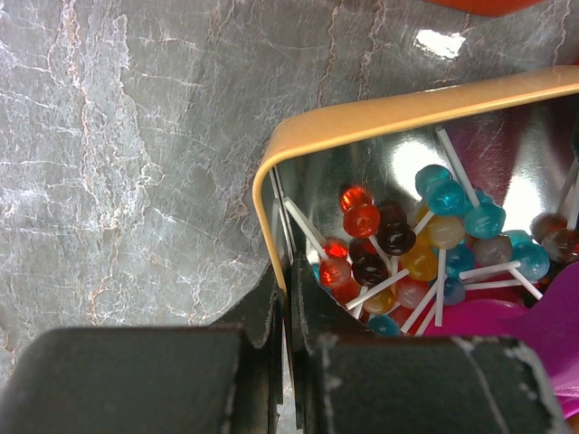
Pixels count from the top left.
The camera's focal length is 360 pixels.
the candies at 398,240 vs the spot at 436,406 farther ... The candies at 398,240.
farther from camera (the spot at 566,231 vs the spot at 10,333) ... The spot at 10,333.
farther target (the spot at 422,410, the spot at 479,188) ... The spot at 479,188.
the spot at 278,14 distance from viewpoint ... 136 millimeters.
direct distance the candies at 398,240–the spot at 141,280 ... 133 millimeters.
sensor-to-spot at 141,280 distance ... 186 millimeters.
